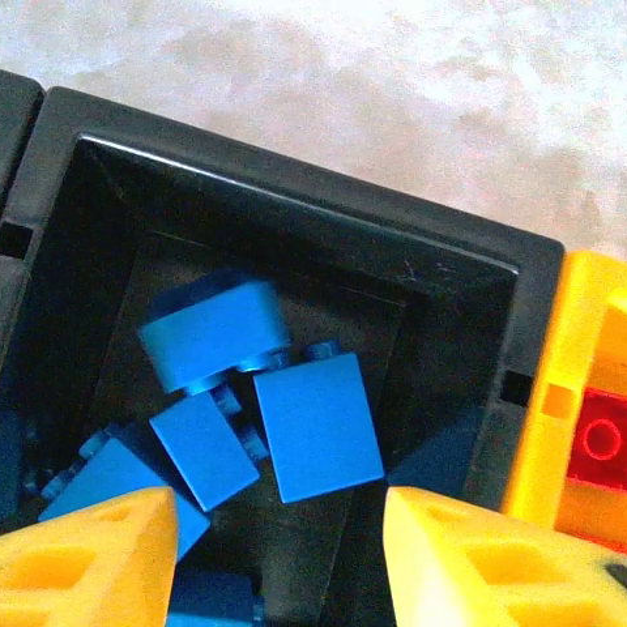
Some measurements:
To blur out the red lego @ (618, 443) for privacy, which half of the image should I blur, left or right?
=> Right.
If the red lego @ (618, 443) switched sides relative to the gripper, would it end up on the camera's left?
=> Yes.
